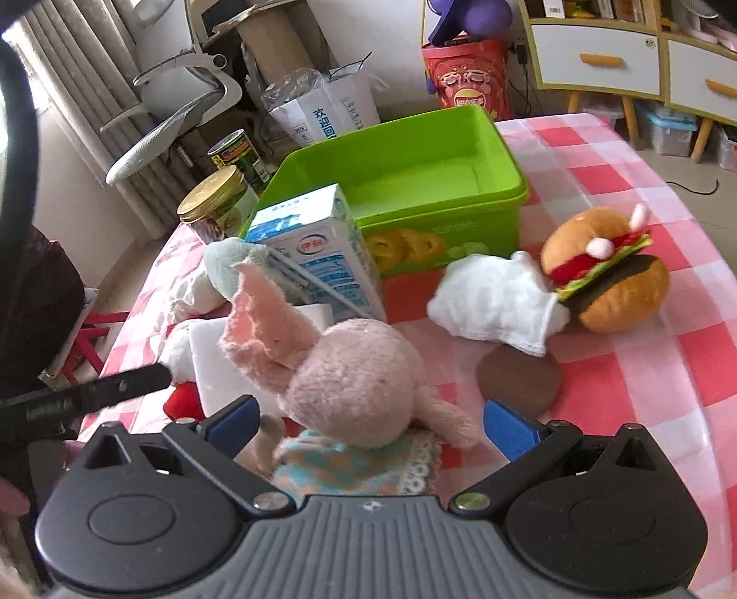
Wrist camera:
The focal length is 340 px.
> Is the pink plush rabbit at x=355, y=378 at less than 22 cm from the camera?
Yes.
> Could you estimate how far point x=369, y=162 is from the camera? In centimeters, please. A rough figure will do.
39 cm.
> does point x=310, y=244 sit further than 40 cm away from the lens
No.
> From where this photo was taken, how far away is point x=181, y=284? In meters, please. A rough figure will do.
0.34 m.
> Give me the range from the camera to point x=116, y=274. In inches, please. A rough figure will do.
56 in.
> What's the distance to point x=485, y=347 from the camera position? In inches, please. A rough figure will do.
8 in.
